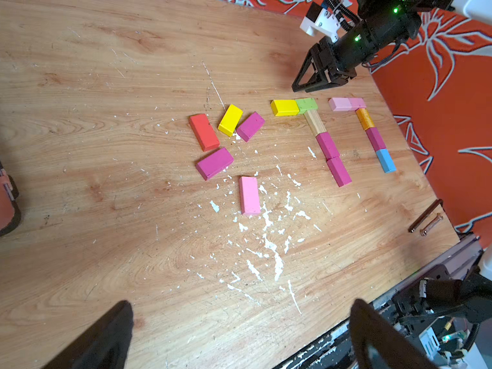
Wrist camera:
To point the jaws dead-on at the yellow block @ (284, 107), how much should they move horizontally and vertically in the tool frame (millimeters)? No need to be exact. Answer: 93mm right / 21mm up
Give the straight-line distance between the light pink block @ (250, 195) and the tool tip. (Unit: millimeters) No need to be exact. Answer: 272mm
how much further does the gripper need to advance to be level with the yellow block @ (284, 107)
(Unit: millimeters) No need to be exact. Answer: 424mm
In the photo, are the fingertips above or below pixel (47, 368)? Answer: above
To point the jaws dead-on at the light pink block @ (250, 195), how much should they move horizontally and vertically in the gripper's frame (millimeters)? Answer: 16mm right / 86mm down
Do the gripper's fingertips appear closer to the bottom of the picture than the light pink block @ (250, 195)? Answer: yes
